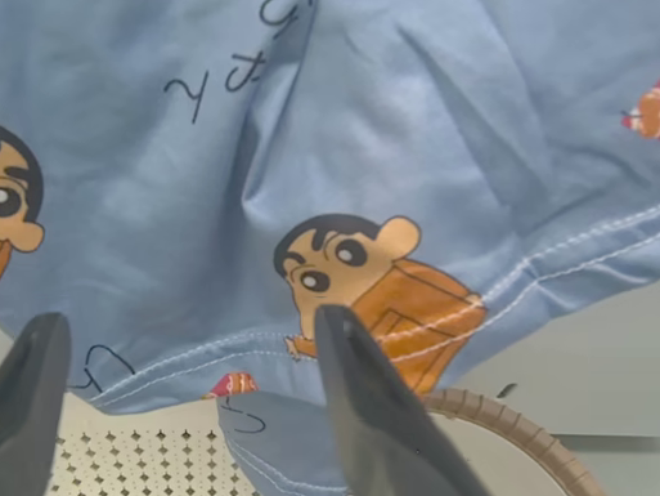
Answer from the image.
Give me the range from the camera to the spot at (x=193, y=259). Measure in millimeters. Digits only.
155
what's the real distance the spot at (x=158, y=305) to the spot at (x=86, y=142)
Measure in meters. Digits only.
0.05
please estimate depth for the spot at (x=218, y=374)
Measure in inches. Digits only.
7
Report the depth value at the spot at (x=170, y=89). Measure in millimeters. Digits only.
133
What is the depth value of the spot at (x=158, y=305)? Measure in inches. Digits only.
6
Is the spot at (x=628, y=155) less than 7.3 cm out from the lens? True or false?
false
